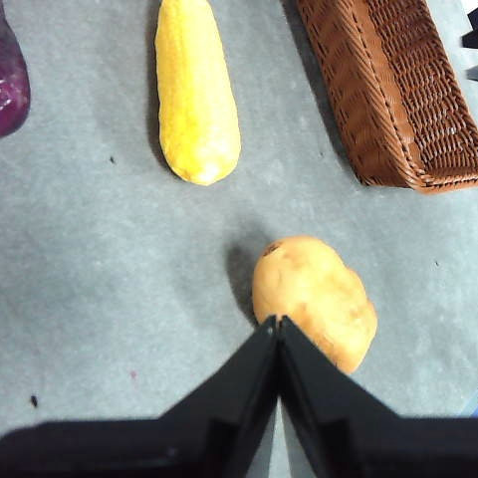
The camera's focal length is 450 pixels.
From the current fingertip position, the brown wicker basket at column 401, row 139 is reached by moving 0.090 meters right, 0.025 meters up and 0.216 meters forward.
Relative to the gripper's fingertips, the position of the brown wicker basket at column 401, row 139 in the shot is higher.
